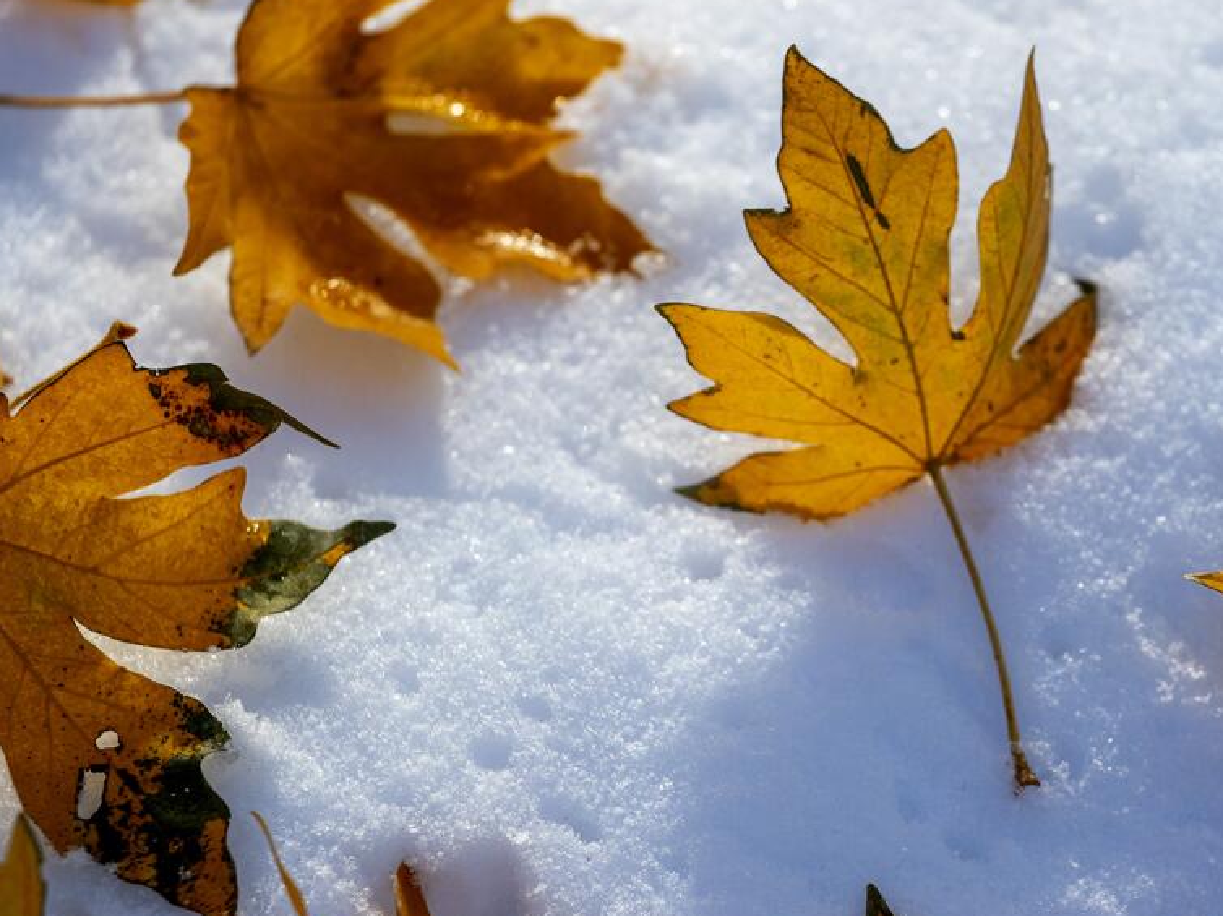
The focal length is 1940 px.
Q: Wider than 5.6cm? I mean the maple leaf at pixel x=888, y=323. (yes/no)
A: yes
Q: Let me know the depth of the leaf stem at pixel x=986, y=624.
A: 34.4cm
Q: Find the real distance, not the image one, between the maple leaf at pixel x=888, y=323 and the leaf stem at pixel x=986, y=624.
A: 5.8cm
